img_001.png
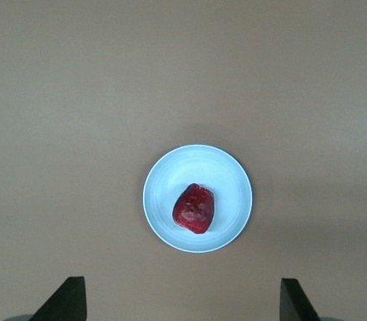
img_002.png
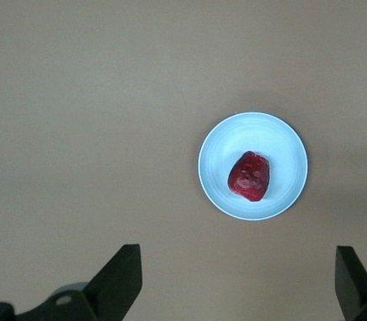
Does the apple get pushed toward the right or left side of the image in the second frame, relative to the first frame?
right

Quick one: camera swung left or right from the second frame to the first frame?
right

